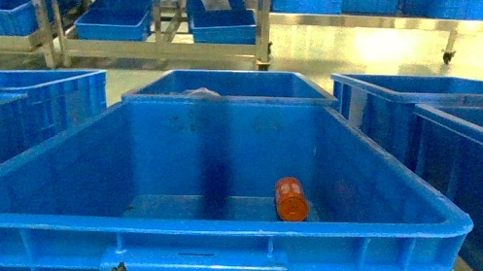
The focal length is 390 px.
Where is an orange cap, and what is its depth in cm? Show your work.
Location: (293, 206)
Opposite edges: (275, 199), (305, 199)
Apparent size = 305 - 275 = 30 px
Physical size: about 4.3 cm
Distance = focal length * physical size / apparent size = 390 * 4.3 / 30 = 55.9 cm
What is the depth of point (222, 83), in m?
1.009
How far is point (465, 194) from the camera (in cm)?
49.6
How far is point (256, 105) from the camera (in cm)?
59.4
